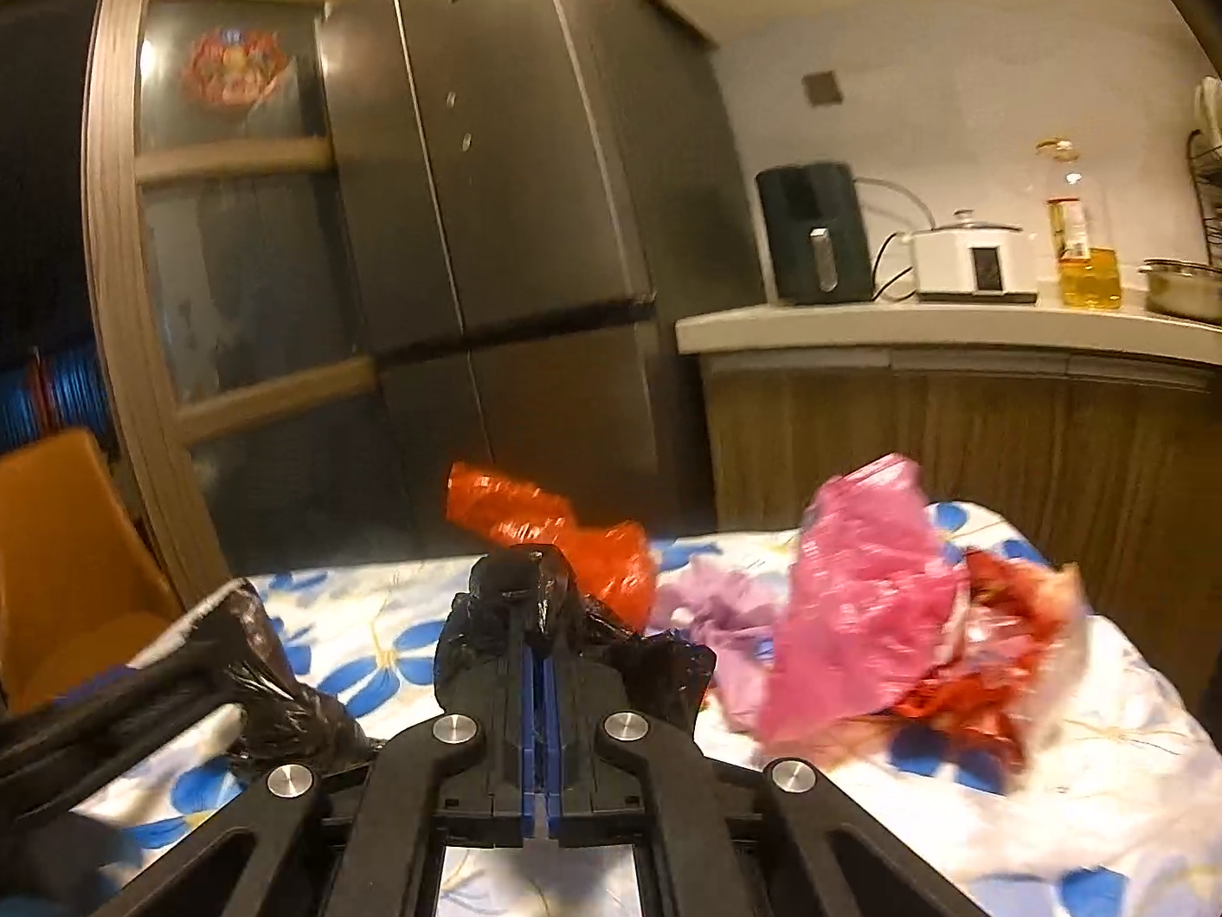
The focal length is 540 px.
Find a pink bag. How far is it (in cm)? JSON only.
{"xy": [876, 604], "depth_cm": 17.7}
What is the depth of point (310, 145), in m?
1.050
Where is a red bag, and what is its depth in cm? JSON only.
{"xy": [505, 510], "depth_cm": 24.9}
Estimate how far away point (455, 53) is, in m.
0.721
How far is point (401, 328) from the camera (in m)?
1.093
